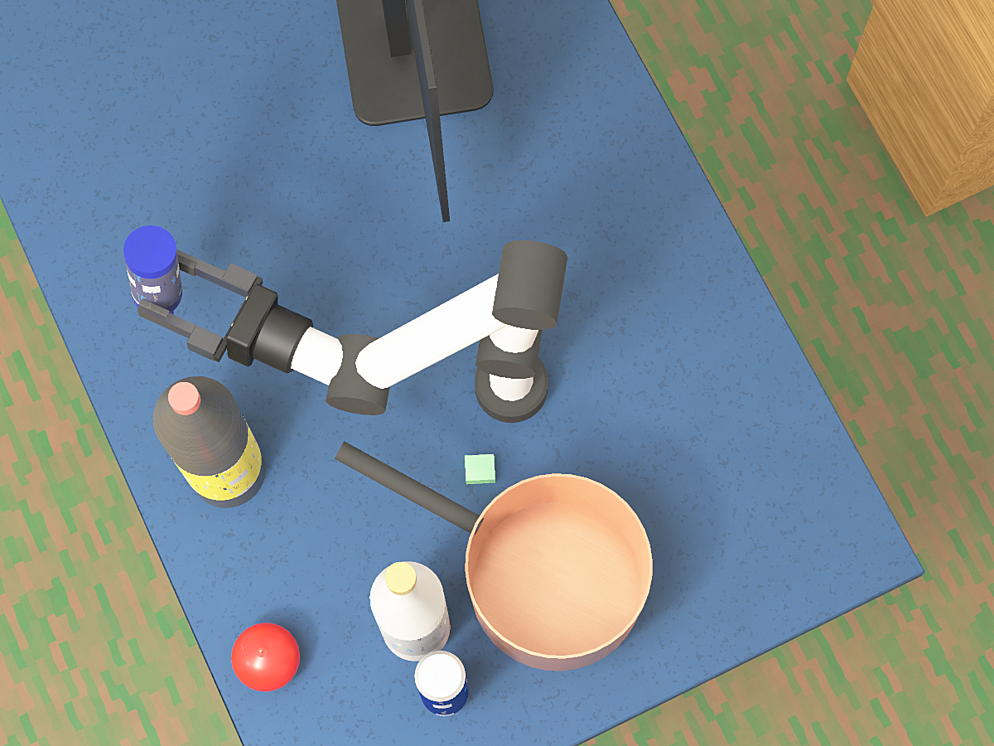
Would you say the can @ (x=441, y=683) is behind the spot at (x=823, y=375), depth-wise, from the camera's view? Yes or no?
=> no
Would you say the bottle @ (x=410, y=610) is behind the spot at (x=930, y=18), depth-wise, from the camera's view? Yes or no?
=> no
Would you say the spot at (x=283, y=214) is behind the spot at (x=229, y=417), depth-wise, from the camera's view? Yes or no?
=> yes
How much larger is the depth of the spot at (x=429, y=254) than that of the spot at (x=381, y=589) in meters?
=> 0.33 m
Let me know the depth of the block @ (x=480, y=469). Give it in meters.
=> 2.27 m
What's the distance from my viewpoint to the spot at (x=267, y=455) in meters?
=> 2.30 m
